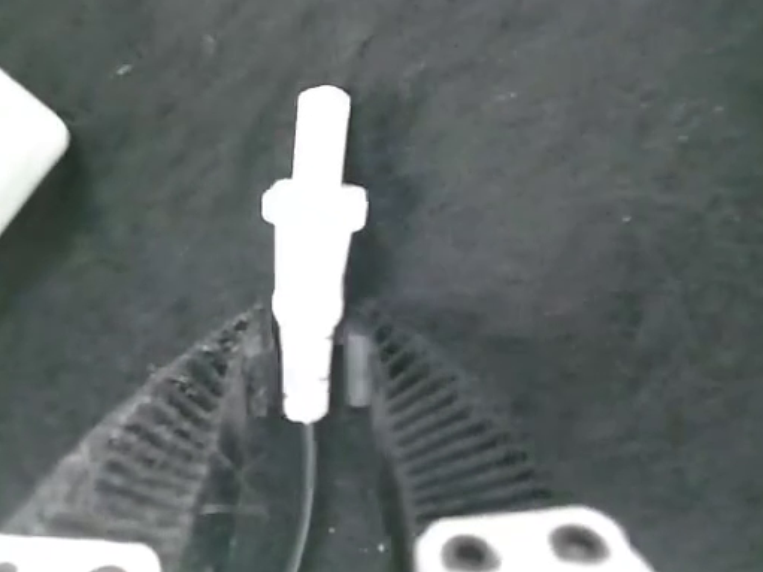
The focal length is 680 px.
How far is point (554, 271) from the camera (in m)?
0.118
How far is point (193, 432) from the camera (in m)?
0.094
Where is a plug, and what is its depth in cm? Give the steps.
Position in the image: (309, 251)
Edge pixels: (315, 88), (315, 421)
Size in pixels = 421 - 88 = 333 px
Physical size ≈ 5.6 cm
Distance from the camera = focal length * physical size / size in pixels = 680 * 5.6 / 333 = 11.4 cm
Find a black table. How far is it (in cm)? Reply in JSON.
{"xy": [612, 70], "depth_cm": 11.1}
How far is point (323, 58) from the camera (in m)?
0.111
